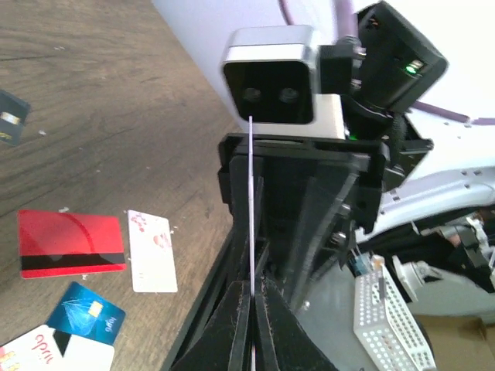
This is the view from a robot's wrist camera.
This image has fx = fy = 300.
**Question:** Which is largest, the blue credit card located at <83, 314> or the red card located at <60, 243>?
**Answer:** red card

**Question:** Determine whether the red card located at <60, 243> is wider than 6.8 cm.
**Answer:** no

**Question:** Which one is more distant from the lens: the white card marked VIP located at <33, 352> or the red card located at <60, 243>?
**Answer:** red card

